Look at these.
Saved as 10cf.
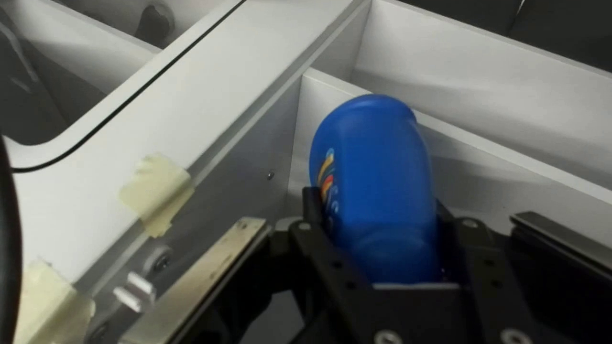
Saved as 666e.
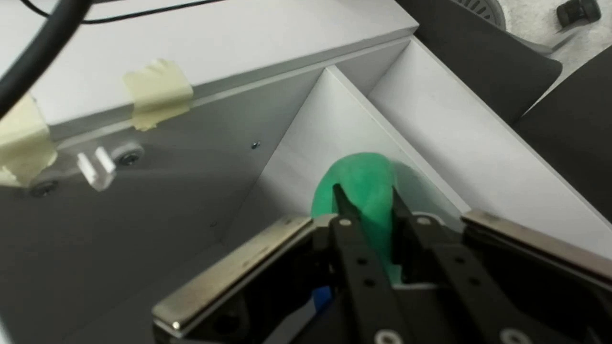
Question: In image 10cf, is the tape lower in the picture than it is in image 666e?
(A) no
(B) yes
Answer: B

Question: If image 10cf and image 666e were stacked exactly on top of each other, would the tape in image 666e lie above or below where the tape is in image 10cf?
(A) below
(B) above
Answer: B

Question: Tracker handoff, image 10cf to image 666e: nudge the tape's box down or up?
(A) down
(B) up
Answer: B

